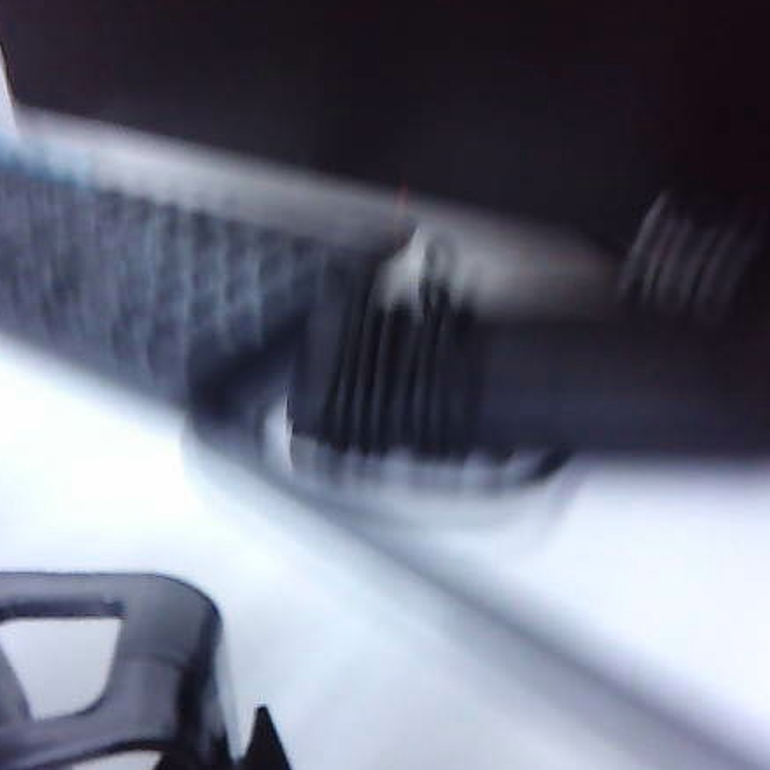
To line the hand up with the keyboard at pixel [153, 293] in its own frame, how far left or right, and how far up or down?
5.5 cm to the left; 4.0 cm down
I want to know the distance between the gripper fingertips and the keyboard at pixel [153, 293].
23.5 cm
